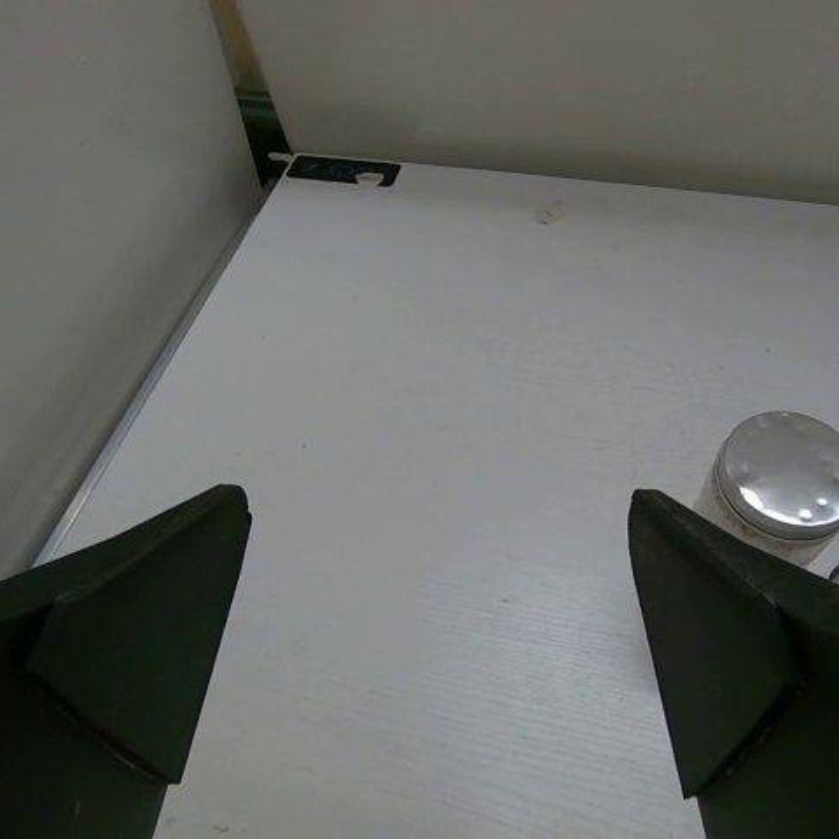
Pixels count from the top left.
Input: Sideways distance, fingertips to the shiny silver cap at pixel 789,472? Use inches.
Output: right 6 in
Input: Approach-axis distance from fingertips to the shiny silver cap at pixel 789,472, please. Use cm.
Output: approx. 9 cm
